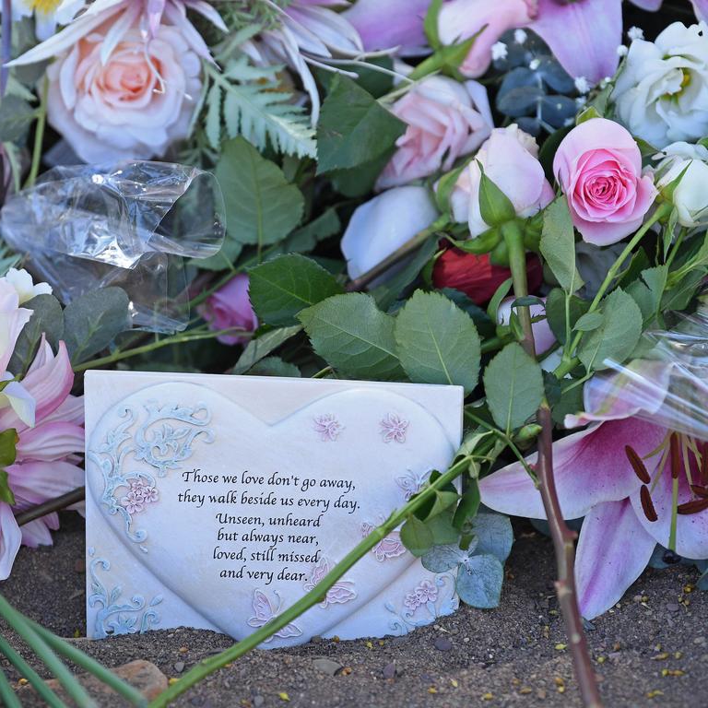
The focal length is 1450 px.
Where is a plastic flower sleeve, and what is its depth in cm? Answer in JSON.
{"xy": [120, 233], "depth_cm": 68.4}
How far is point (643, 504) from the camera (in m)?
0.597
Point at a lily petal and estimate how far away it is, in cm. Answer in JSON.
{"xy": [579, 471], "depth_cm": 59.9}
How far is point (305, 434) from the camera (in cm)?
59.5
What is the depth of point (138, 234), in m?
0.679
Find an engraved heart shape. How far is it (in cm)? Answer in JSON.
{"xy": [267, 501], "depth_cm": 59.8}
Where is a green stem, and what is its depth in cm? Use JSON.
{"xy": [607, 283], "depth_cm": 58.5}
